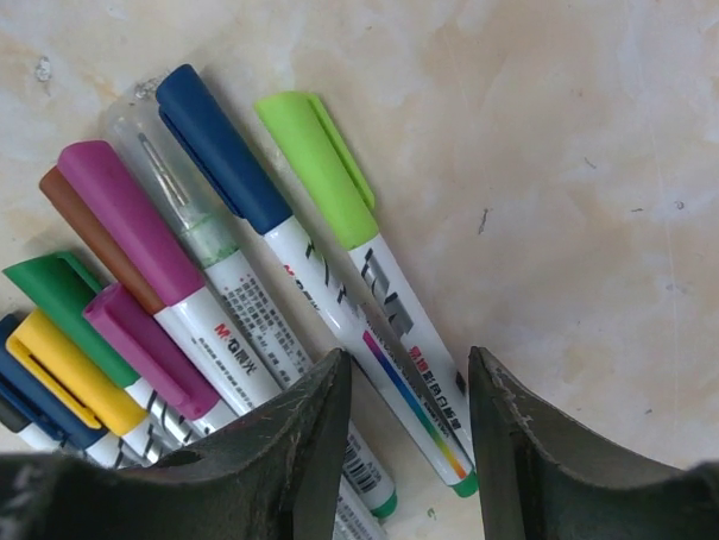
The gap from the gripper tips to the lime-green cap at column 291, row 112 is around 0.073m.
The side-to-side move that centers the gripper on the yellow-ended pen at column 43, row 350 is 0.096m left.
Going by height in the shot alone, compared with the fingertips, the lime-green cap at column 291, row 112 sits higher.
